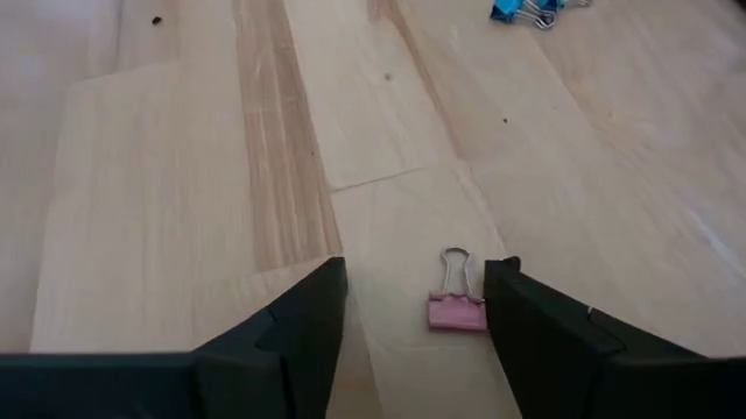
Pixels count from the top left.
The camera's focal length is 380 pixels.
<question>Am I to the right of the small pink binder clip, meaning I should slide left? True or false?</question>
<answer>False</answer>
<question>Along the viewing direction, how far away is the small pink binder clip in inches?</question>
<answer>It's about 4in away.</answer>
